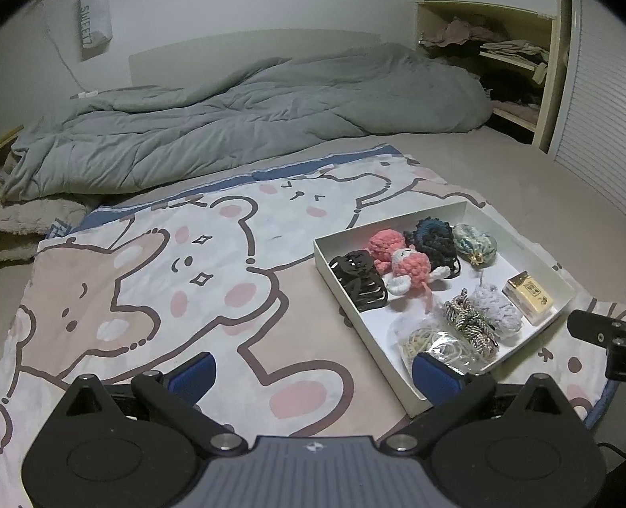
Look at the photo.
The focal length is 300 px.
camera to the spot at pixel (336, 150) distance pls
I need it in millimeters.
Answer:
Somewhere near 834 millimeters.
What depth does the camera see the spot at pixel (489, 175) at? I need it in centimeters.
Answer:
Roughly 74.0 centimeters from the viewpoint.
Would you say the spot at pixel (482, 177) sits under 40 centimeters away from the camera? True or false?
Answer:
false
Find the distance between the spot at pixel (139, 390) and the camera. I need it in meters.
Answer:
Approximately 0.075 meters.
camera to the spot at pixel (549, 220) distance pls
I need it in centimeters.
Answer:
57.7 centimeters.
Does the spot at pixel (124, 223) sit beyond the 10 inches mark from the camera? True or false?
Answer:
true
